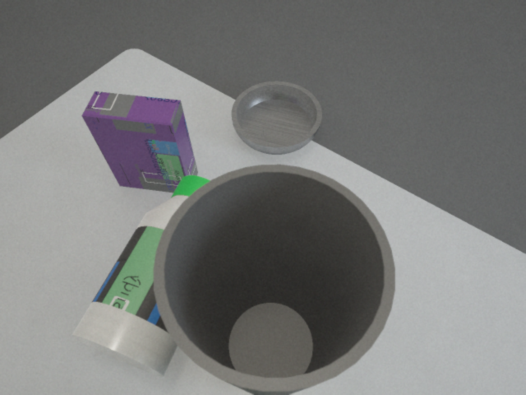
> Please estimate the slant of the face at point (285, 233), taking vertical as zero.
6°
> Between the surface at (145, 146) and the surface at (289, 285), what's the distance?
0.104 m
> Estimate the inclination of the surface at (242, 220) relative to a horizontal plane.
84°
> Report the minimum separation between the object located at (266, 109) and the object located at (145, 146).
0.034 m
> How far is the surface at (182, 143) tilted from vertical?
0°
